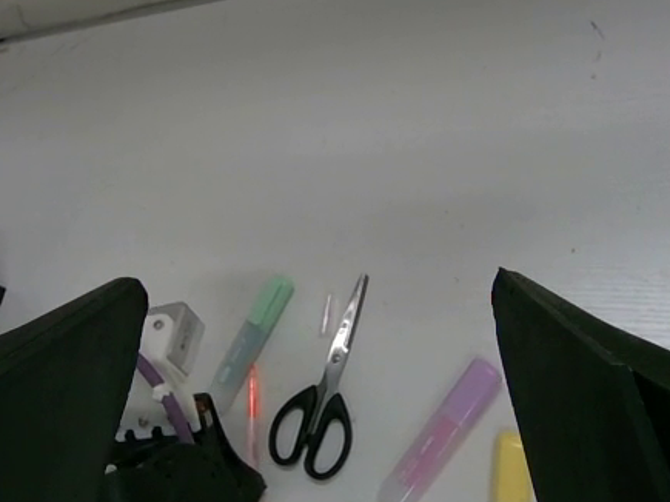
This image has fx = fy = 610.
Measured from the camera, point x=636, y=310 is 41.2 centimetres away.
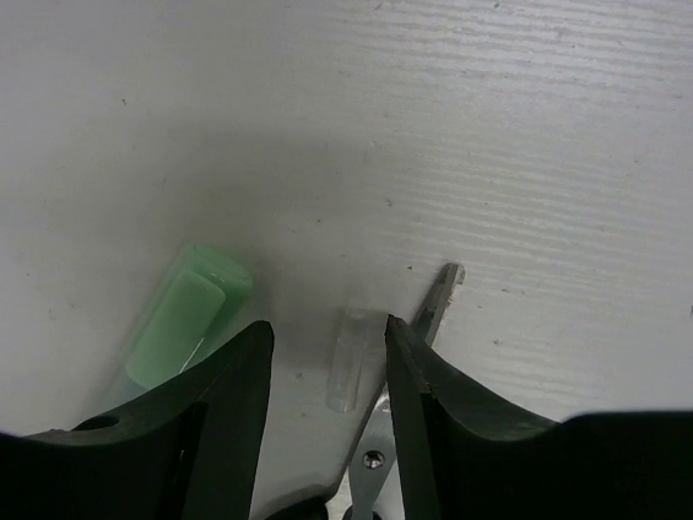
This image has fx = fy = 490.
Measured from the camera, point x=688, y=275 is 14.3 centimetres away.
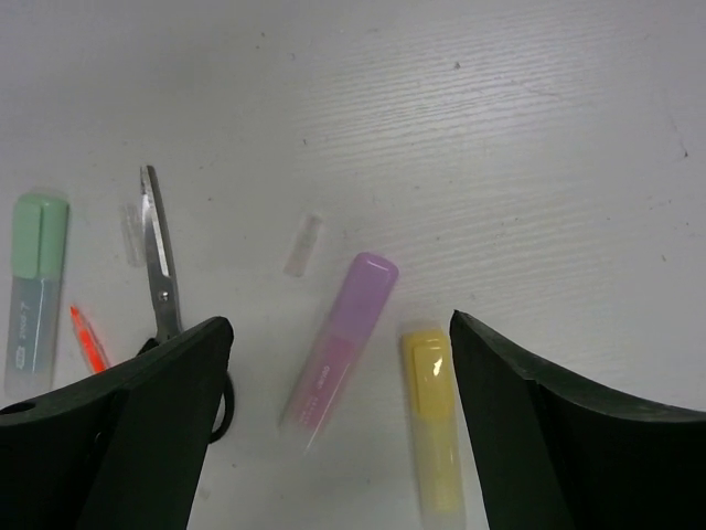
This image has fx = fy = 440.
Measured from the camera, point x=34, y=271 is 23.2 centimetres away.
